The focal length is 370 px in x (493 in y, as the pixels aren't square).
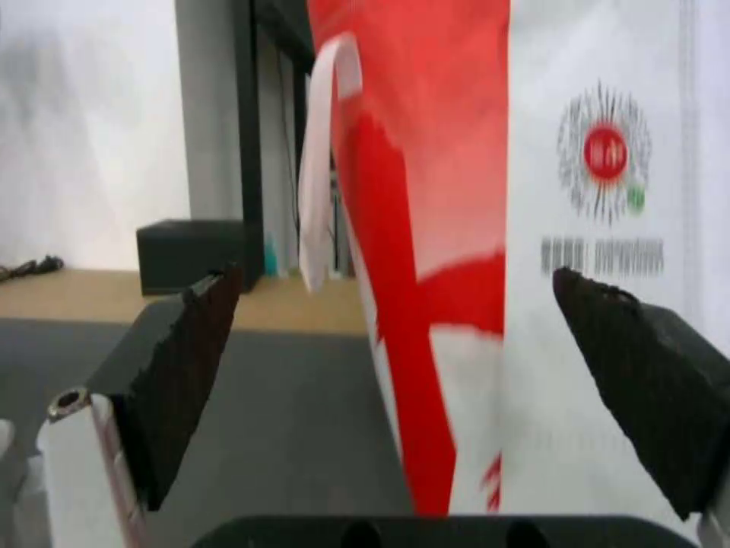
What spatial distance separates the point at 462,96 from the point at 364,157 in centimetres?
5.6

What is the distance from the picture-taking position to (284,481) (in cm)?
29.5

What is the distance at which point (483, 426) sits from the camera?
0.591ft

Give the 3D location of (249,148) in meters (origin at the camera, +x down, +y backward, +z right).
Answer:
(-0.230, -0.910, -0.287)

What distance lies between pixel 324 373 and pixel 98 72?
754 mm

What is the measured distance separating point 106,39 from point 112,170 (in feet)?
0.672

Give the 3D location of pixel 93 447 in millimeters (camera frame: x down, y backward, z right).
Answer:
(23, -64, -48)

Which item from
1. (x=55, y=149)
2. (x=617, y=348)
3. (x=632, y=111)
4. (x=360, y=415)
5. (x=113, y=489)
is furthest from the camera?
(x=55, y=149)

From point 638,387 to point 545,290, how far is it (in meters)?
0.081

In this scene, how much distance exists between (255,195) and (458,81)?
83.8 cm

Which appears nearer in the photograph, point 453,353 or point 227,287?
point 227,287

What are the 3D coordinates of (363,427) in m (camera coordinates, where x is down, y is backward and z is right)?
(0.110, -0.350, -0.001)

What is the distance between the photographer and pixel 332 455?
1.044 feet

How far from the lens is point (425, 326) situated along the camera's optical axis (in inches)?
7.44

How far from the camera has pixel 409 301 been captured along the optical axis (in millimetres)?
193

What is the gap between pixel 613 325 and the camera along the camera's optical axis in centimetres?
9.7

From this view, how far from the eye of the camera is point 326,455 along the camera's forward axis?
0.319 m

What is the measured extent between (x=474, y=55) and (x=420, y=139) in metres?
0.036

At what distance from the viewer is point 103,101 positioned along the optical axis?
2.620 feet

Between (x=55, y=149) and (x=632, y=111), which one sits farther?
(x=55, y=149)

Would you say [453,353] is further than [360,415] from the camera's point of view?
No

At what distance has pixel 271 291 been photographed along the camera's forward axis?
2.332ft

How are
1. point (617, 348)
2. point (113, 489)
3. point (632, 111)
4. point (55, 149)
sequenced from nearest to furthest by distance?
point (113, 489) < point (617, 348) < point (632, 111) < point (55, 149)
